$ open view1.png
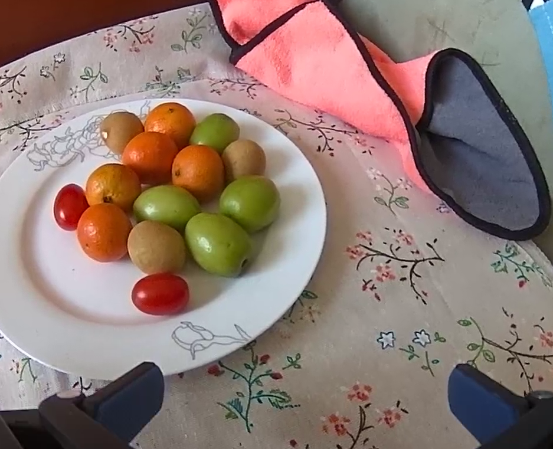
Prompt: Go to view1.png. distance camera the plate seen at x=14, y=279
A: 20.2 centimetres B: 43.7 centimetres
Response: A: 20.2 centimetres

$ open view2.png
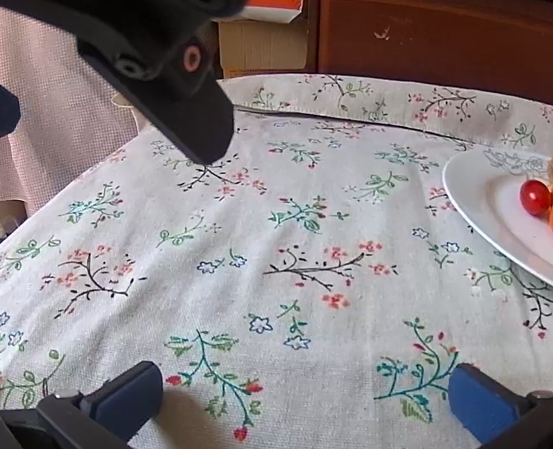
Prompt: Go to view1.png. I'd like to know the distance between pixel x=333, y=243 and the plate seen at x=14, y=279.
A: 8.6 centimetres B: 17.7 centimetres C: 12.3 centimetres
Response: B: 17.7 centimetres

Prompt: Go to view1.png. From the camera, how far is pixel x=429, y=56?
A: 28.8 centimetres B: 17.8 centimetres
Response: A: 28.8 centimetres

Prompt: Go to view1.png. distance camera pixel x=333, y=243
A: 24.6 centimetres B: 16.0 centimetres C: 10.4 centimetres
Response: A: 24.6 centimetres

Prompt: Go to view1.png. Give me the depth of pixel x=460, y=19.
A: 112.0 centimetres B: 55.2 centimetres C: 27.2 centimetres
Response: C: 27.2 centimetres

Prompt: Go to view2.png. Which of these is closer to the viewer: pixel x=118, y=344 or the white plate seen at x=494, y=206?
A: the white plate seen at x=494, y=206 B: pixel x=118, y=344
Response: B: pixel x=118, y=344

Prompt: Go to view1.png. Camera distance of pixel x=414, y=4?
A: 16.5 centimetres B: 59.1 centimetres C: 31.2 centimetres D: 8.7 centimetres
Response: C: 31.2 centimetres

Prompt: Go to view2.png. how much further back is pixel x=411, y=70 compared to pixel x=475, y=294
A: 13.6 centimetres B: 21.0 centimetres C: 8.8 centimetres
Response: B: 21.0 centimetres

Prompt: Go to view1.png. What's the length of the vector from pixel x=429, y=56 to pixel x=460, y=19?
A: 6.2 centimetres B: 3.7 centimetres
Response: B: 3.7 centimetres

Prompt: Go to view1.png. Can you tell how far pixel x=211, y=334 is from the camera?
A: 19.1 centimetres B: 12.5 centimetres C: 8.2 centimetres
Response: A: 19.1 centimetres

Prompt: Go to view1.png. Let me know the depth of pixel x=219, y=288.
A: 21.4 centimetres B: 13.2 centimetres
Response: A: 21.4 centimetres

